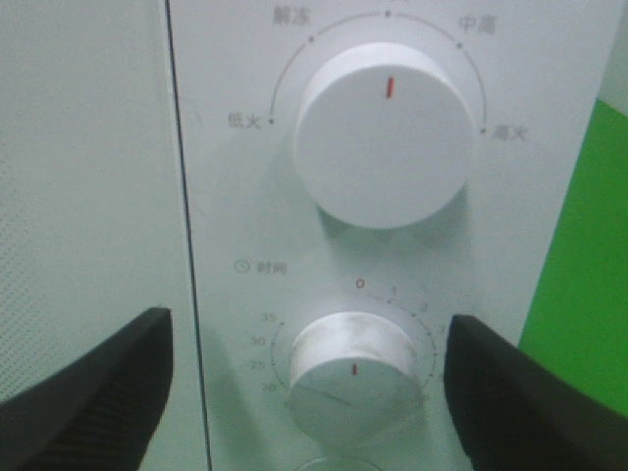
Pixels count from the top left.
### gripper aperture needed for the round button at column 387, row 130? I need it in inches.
To fit around the round button at column 387, row 130, the fingers should spread 1.4 in.

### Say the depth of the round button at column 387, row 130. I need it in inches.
Looking through the camera, the round button at column 387, row 130 is about 3.8 in away.

